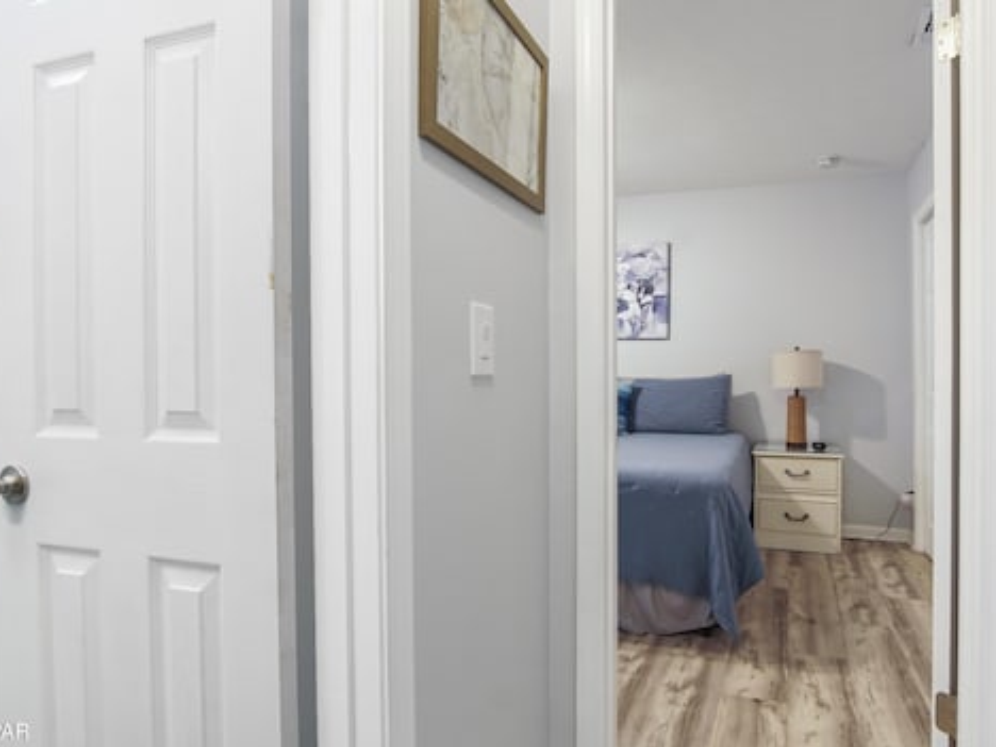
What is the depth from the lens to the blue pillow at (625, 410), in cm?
422.7
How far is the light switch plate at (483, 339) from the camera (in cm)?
98.7
